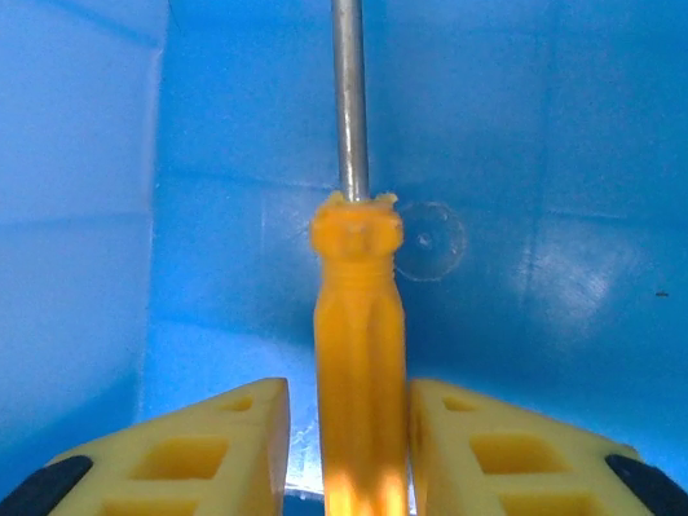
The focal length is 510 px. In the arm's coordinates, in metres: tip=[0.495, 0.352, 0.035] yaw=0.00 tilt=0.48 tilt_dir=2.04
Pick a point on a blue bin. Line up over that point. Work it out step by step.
Blue bin: pixel (48, 154)
Spot straight below the gripper: (348, 403)
Offset right in the picture ≈ -0.050 m
Offset up in the picture ≈ 0.046 m
Picture right, in the arm's axes = (cos(yaw), sin(yaw)) = (cos(0.00), sin(0.00)) = (1.000, 0.000)
Picture up, in the arm's axes = (-sin(yaw), cos(yaw)) = (0.000, 1.000)
Move = offset right × picture right + offset up × picture up = -0.050 × (1.000, 0.000) + 0.046 × (0.000, 1.000) = (-0.050, 0.046) m
Goal = tip + move = (0.495, 0.352) + (-0.050, 0.046) = (0.445, 0.398) m
Length of the move = √((-0.050)² + 0.046²) = 0.068 m
Lined up before the move (within 0.02 m)? 0.068 ≥ 0.02, so no
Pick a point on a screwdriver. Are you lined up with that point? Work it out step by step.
Screwdriver: pixel (356, 309)
Spot straight below the gripper: (348, 403)
Offset right in the picture ≈ 0.003 m
Offset up in the picture ≈ 0.020 m
Picture right, in the arm's axes = (cos(yaw), sin(yaw)) = (cos(0.00), sin(0.00)) = (1.000, 0.000)
Picture up, in the arm's axes = (-sin(yaw), cos(yaw)) = (0.000, 1.000)
Move = offset right × picture right + offset up × picture up = 0.003 × (1.000, 0.000) + 0.020 × (0.000, 1.000) = (0.003, 0.020) m
Goal = tip + move = (0.495, 0.352) + (0.003, 0.020) = (0.498, 0.372) m
Length of the move = √(0.003² + 0.020²) = 0.02022 m
Lined up (within 0.02 m)? 0.02022 ≥ 0.02, so no
